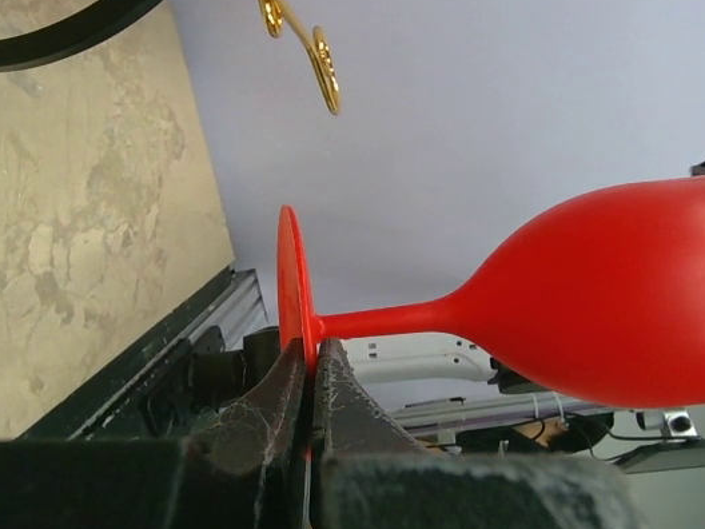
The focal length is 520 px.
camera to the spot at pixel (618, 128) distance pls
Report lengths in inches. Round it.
29 in

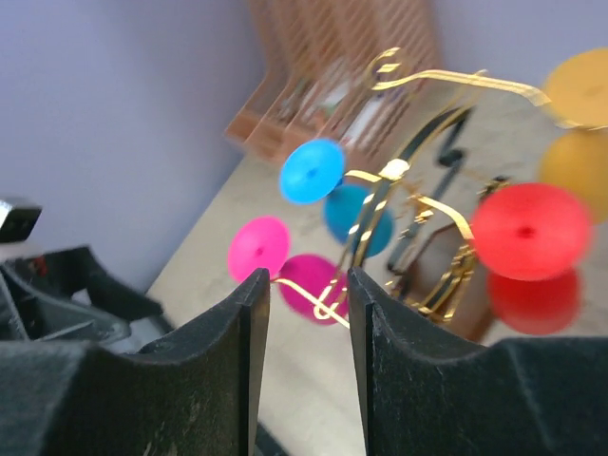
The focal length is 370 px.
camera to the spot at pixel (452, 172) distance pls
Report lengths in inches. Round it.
15 in

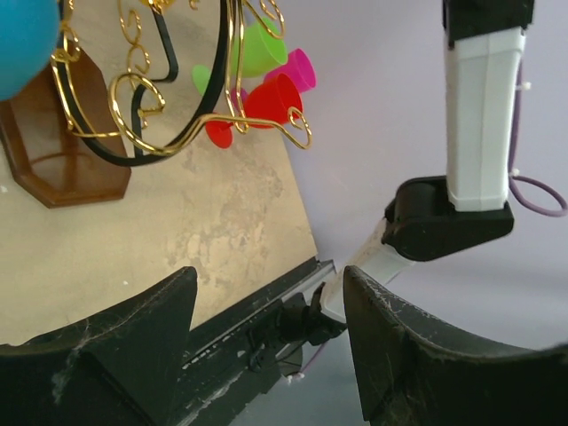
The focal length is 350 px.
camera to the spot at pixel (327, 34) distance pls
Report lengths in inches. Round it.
33 in

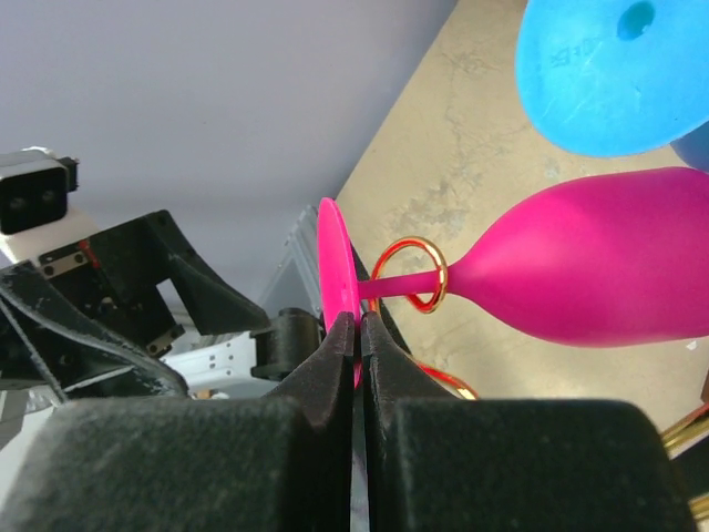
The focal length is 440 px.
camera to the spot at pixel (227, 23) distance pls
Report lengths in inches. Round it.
21 in

